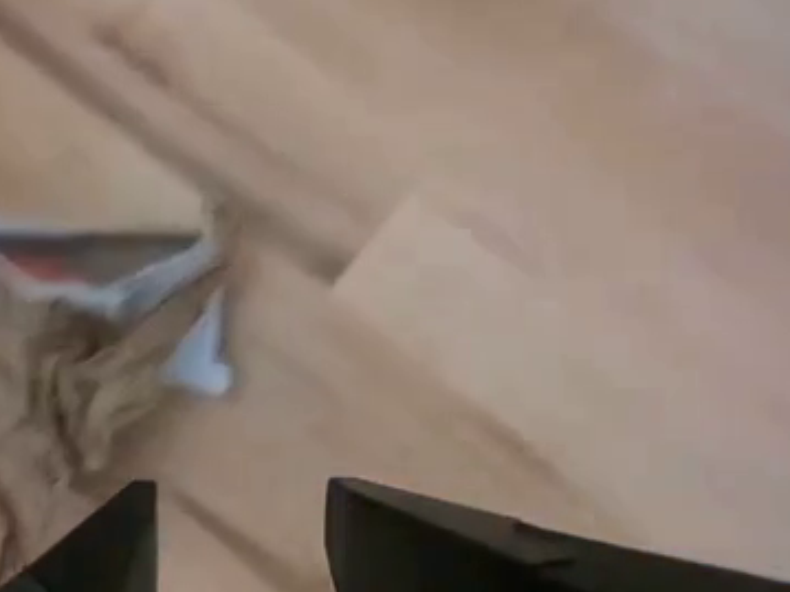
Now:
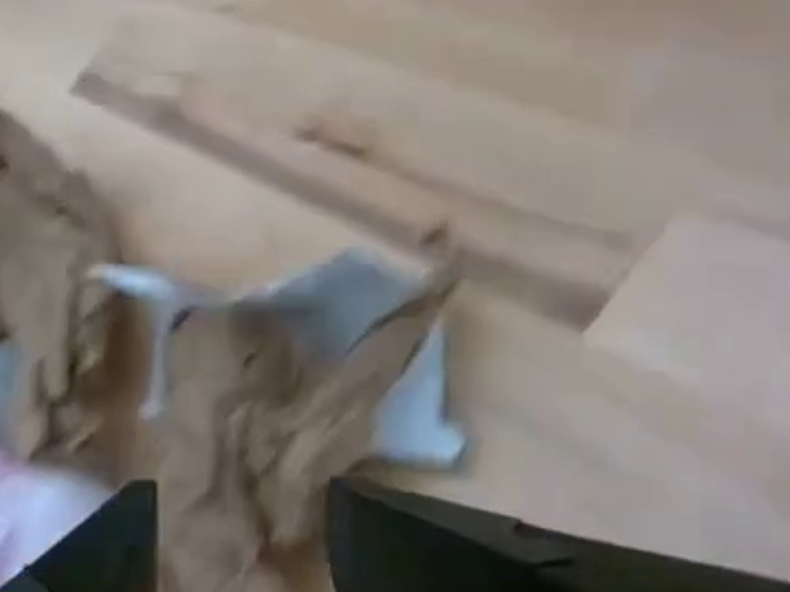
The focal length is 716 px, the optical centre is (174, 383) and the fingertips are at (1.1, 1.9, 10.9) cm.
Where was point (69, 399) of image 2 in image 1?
out of view
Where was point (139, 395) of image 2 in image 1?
out of view
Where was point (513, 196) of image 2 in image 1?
[286, 150]
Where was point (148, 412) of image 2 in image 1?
out of view
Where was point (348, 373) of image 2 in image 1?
[142, 339]
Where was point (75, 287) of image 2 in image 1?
out of view
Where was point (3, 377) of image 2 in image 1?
out of view
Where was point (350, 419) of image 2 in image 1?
[146, 376]
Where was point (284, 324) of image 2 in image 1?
[88, 280]
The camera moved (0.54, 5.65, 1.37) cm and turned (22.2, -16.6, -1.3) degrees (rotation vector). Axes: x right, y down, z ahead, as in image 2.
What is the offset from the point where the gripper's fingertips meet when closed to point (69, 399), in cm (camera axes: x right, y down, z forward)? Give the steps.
Match in image 1: out of view, so can't triangulate
Depth ~ 18.8 cm
Right of the camera = (x - centre x) * depth / focal length = (69 - 174) * 18.8 / 716 = -2.8 cm
Down from the camera = (y - centre y) * depth / focal length = (399 - 383) * 18.8 / 716 = 0.4 cm
From the fingertips = (right, down, depth) - fingertips = (-2.8, 0.4, 18.8) - (1.1, 1.9, 10.9) = (-3.9, -1.5, 7.9) cm
Between the fingers? no
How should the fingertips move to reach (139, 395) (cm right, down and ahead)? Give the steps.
Match in image 1: out of view, so can't triangulate
Depth ~ 20.0 cm
Right of the camera = (x - centre x) * depth / focal length = (139 - 174) * 20.0 / 716 = -1.0 cm
Down from the camera = (y - centre y) * depth / focal length = (395 - 383) * 20.0 / 716 = 0.3 cm
From the fingertips = (right, down, depth) - fingertips = (-1.0, 0.3, 20.0) - (1.1, 1.9, 10.9) = (-2.1, -1.6, 9.1) cm
Between the fingers? no
